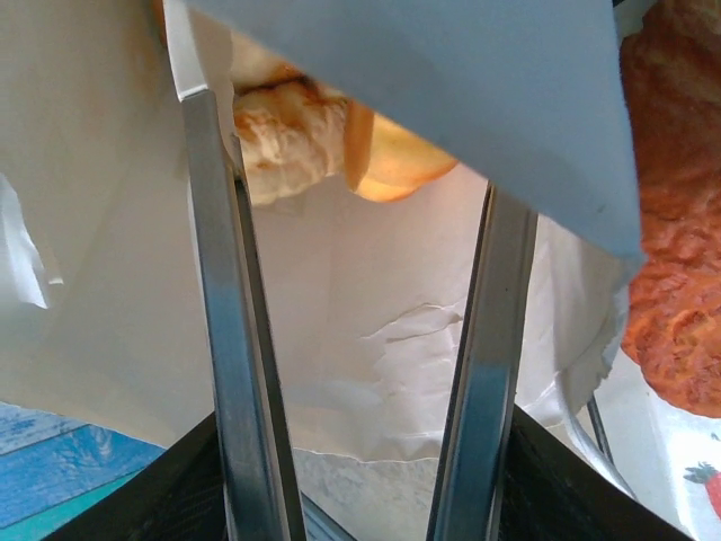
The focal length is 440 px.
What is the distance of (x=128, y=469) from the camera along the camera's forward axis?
22.22 inches

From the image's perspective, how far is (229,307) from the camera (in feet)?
0.267

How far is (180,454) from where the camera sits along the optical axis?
0.069 metres

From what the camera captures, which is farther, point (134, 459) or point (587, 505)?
point (134, 459)

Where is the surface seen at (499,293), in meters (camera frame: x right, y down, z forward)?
(0.026, 0.005, 0.082)

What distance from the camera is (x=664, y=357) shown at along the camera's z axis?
15.8cm

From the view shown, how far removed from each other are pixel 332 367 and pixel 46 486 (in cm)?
48.3

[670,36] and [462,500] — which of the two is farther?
[670,36]

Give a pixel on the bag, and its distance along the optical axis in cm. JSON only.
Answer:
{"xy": [372, 327], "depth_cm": 25.4}

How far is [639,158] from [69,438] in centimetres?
63.3

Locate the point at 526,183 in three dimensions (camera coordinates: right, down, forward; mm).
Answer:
(29, -15, 78)

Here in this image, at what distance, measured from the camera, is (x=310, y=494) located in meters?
0.570

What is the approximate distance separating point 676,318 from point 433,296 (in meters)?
0.118

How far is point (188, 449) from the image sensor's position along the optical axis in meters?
0.070

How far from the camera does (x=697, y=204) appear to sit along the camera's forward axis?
129 mm

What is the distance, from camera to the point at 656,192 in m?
0.138

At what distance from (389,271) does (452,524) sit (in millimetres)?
182

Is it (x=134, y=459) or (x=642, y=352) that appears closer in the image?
(x=642, y=352)
